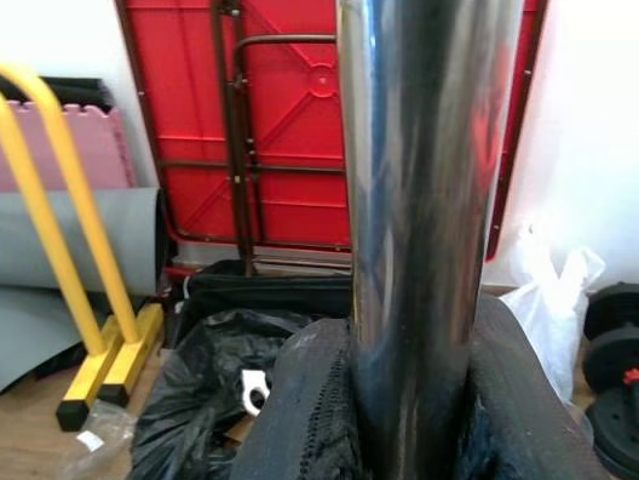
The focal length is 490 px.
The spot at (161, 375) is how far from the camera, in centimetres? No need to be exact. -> 87 cm
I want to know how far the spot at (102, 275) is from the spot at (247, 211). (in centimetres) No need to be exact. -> 35 cm
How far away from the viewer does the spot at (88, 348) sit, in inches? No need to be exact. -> 46 in
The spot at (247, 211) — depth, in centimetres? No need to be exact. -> 118 cm
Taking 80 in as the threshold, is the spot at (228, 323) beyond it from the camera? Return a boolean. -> False
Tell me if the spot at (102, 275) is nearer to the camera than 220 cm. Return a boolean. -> True
